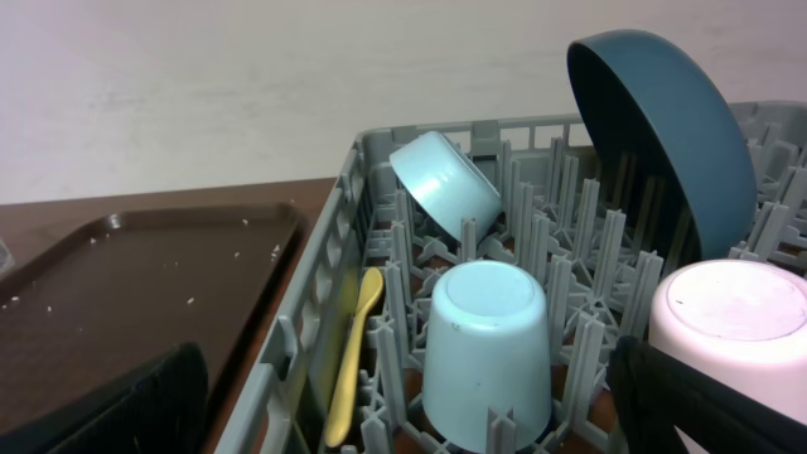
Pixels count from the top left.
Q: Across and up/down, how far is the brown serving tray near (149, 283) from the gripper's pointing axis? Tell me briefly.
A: It's 26.3 centimeters to the left and 16.0 centimeters down.
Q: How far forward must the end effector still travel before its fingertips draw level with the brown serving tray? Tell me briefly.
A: 28.6 centimeters along the approach axis.
